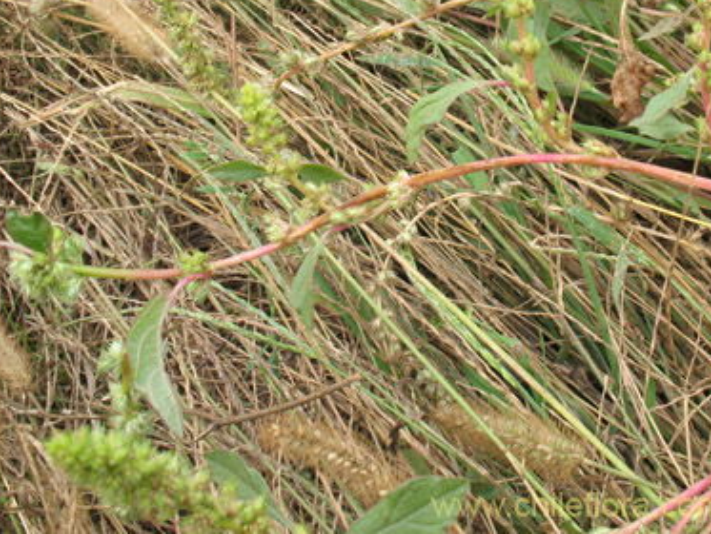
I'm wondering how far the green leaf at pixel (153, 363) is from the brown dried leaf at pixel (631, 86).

20.9 centimeters

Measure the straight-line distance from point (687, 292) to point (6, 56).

37.9 centimeters

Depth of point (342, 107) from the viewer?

65.7 centimeters

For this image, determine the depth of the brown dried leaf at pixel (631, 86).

51.2 centimeters

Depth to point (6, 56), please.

69.6 centimeters

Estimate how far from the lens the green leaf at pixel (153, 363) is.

43.3 centimeters

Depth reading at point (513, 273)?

60.5 centimeters

